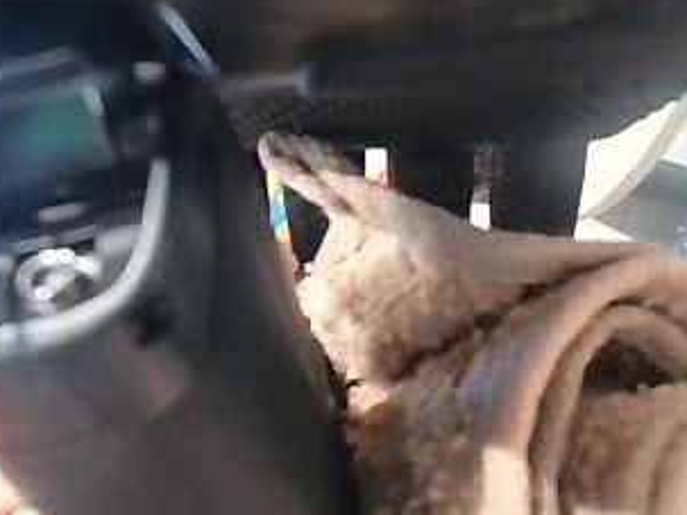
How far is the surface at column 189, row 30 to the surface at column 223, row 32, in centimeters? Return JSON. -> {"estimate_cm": 0.3}
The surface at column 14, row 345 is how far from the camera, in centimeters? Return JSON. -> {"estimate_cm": 4.9}
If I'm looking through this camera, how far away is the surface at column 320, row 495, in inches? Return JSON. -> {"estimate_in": 2.6}
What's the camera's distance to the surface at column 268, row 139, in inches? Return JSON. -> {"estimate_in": 3.1}
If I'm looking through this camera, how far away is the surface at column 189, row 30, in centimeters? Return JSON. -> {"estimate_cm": 5.6}
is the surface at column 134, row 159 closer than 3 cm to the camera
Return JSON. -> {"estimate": false}
